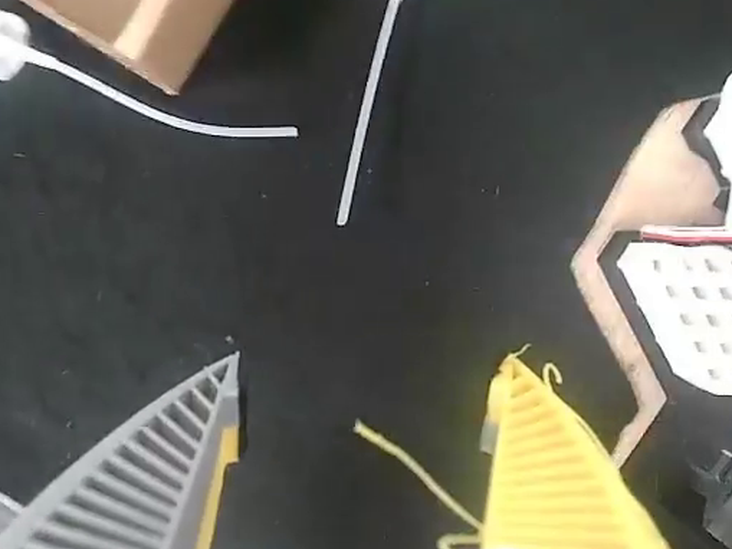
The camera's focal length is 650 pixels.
**Question:** How far from the camera would you say the spot at pixel column 435, row 134 is (m)? Round it. Answer in a sentence.
**Answer:** As far as I can tell, the spot at pixel column 435, row 134 is 0.25 m from the camera.

**Question:** How far from the camera would you say the spot at pixel column 219, row 341 is (m)? Round it. Answer in a sentence.
**Answer:** As far as I can tell, the spot at pixel column 219, row 341 is 0.25 m from the camera.

**Question:** How far from the camera would you say the spot at pixel column 550, row 135 is (m)? Round it. Answer in a sentence.
**Answer:** As far as I can tell, the spot at pixel column 550, row 135 is 0.25 m from the camera.

